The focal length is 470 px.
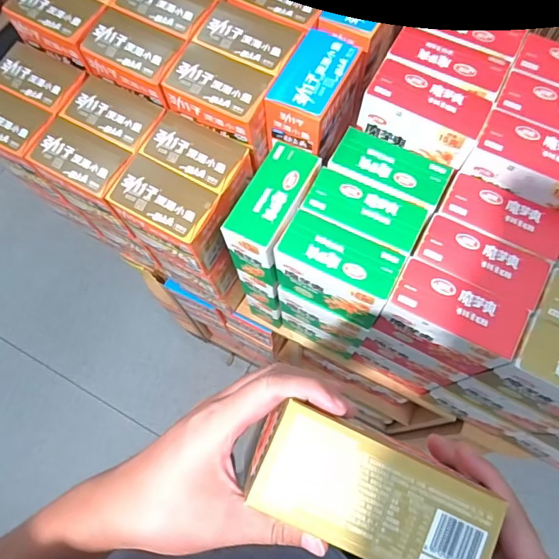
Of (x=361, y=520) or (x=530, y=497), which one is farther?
(x=530, y=497)

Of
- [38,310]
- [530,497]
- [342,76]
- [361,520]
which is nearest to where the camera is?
[361,520]

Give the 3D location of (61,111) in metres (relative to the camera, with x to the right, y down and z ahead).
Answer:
(-0.280, -0.215, 0.602)

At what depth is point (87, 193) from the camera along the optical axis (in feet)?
1.903

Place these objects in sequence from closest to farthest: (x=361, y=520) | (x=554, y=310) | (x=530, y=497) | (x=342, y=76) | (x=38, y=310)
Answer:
(x=361, y=520), (x=554, y=310), (x=342, y=76), (x=530, y=497), (x=38, y=310)

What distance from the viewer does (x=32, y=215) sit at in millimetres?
1747

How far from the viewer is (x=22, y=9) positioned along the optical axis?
1.953ft

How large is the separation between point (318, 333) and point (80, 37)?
21.27 inches

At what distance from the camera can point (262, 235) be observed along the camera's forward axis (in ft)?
1.732

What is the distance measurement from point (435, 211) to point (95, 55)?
45.1cm

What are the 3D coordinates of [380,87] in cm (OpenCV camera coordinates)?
(11.5, -21.9, 53.6)

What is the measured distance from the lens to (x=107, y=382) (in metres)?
1.529

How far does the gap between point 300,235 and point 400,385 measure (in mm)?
426

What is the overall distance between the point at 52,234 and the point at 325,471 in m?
1.733

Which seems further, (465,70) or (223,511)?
(465,70)

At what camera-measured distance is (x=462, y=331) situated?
493 mm

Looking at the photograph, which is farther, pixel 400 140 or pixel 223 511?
pixel 400 140

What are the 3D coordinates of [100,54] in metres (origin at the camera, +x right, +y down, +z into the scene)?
(-0.218, -0.276, 0.575)

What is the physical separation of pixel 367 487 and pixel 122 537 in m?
0.144

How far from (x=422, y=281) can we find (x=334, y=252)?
0.324ft

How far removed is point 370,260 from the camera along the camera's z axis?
0.511 metres

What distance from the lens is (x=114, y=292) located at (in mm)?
1653

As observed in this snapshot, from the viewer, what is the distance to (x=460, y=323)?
0.494 m
